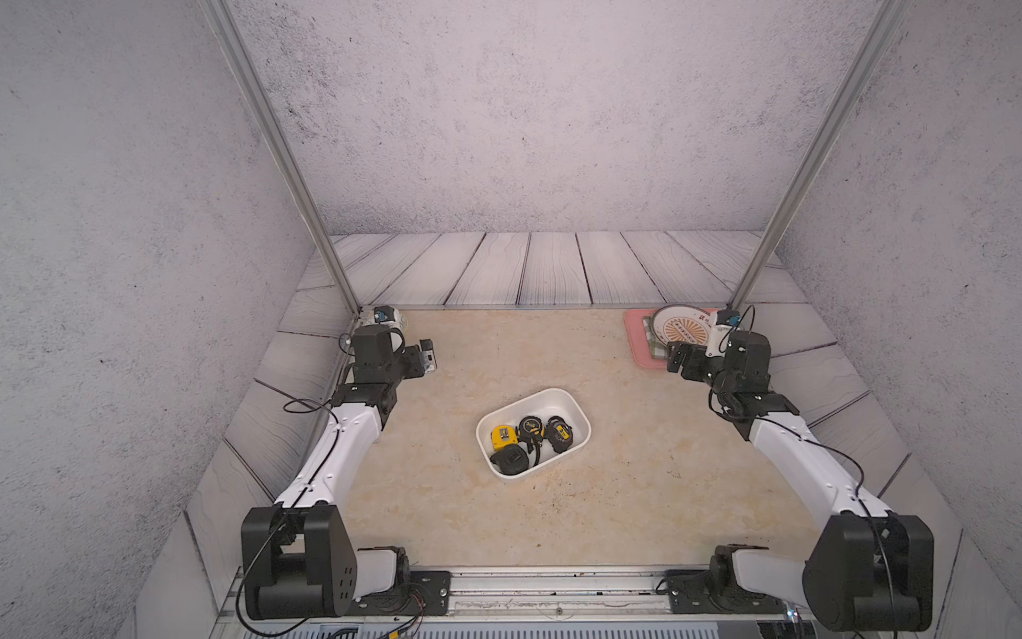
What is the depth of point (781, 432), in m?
0.547
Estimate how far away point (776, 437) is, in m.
0.546
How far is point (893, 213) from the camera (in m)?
0.738
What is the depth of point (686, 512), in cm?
84.7
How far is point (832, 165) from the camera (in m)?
0.884
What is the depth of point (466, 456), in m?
0.931
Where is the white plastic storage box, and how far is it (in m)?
(554, 402), 0.968 m
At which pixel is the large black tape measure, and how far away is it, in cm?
(512, 459), 87.9 cm
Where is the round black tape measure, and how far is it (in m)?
(531, 429), 0.930 m
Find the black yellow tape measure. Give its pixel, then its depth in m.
(559, 435), 0.918 m
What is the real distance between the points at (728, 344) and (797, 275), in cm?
50.7
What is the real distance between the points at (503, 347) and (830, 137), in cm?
89.6
